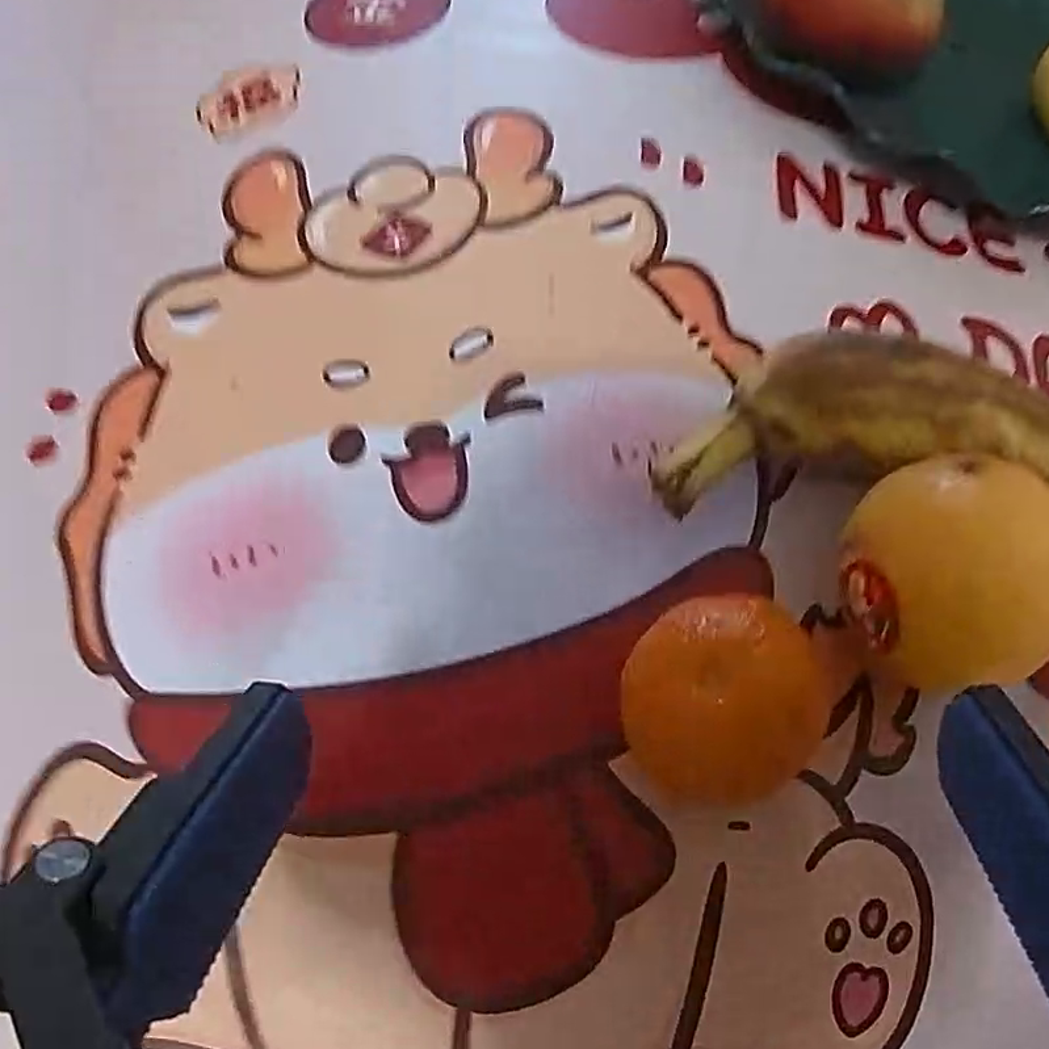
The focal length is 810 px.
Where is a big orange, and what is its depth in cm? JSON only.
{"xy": [725, 704], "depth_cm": 13.9}
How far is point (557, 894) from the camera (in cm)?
14.7
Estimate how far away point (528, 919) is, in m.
0.144
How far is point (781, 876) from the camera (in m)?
0.155
